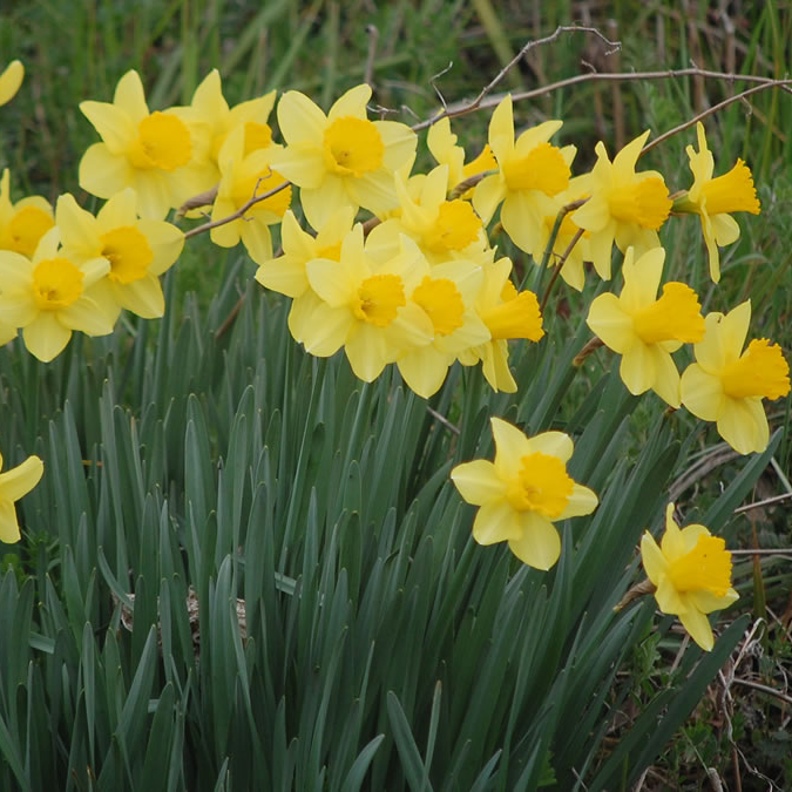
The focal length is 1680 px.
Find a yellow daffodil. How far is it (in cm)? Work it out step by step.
Pixel: (523, 176)
Endpoints: (508, 95), (521, 249)
Apparent size = √((521 - 508)² + (249 - 95)²) = 155 px
True size ≈ 8.2 cm
Depth = focal length × true size / apparent size = 1680 × 8.2 / 155 = 88.9 cm
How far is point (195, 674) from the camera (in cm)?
85.0
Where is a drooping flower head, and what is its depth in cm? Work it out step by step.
Pixel: (648, 325)
Endpoints: (633, 248), (668, 405)
Apparent size = √((668 - 633)² + (405 - 248)²) = 161 px
True size ≈ 8.0 cm
Depth = focal length × true size / apparent size = 1680 × 8.0 / 161 = 83.5 cm
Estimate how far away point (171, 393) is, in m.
1.037
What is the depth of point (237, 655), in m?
0.810
